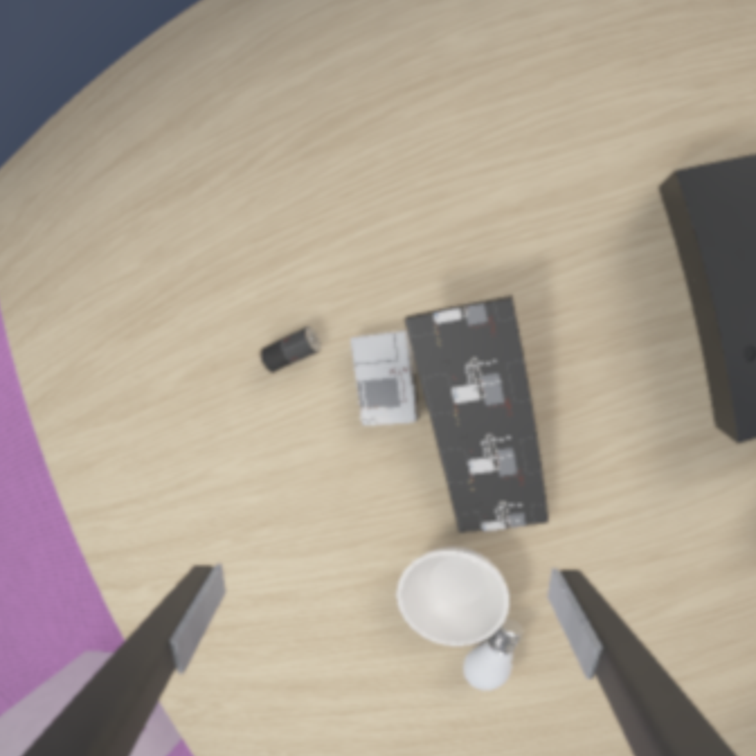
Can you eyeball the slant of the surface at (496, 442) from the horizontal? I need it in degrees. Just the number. 14
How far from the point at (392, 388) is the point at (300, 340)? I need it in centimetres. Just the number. 9.0
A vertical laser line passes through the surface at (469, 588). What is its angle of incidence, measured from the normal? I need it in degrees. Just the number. 2
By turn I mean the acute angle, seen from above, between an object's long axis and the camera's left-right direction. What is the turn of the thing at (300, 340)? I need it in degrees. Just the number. 24
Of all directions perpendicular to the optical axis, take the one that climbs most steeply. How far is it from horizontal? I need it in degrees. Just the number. 19
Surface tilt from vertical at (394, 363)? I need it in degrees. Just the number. 90
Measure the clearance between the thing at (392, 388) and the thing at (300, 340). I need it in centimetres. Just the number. 3.3
